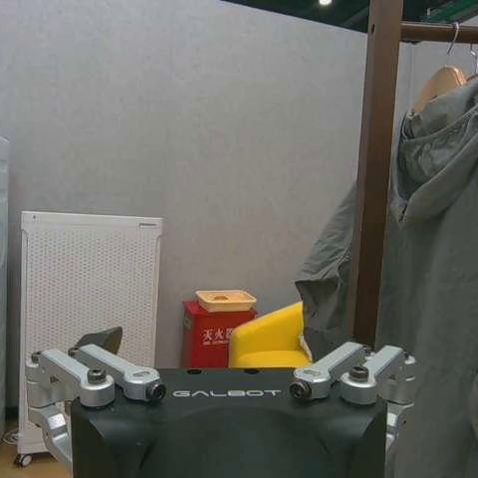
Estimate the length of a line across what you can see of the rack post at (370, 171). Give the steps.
True size ≈ 4.6 cm
Edge pixels: (357, 170), (389, 173)
Apparent size = sqrt((389 - 357)^2 + (173 - 170)^2) = 32 px
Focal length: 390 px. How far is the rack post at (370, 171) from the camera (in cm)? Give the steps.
Distance = focal length * true size / apparent size = 390 * 4.6 / 32 = 56.1 cm
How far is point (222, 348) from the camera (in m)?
1.971
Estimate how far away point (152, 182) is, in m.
2.031
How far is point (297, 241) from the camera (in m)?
2.311
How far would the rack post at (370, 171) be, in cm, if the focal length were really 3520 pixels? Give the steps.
Distance = focal length * true size / apparent size = 3520 * 4.6 / 32 = 506.0 cm
